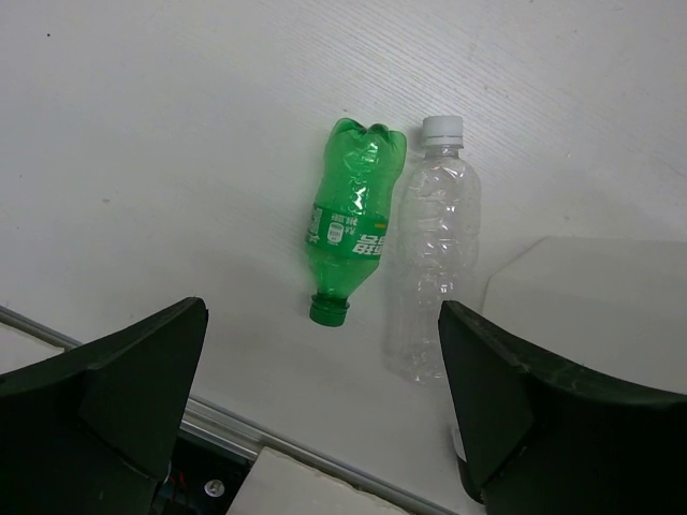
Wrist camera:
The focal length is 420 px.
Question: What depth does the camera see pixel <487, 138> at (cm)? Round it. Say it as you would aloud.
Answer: thirty-five centimetres

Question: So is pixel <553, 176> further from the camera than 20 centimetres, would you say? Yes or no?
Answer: yes

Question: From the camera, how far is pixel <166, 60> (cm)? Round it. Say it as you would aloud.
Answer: thirty-four centimetres

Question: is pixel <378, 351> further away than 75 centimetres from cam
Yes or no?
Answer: no

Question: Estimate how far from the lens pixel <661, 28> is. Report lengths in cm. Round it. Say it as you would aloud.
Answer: thirty-three centimetres

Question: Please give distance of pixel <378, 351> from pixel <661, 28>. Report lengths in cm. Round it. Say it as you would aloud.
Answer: thirty-five centimetres

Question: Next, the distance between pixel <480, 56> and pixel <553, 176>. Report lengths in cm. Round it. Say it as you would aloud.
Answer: twelve centimetres

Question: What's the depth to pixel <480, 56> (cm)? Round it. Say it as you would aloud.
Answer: thirty-four centimetres

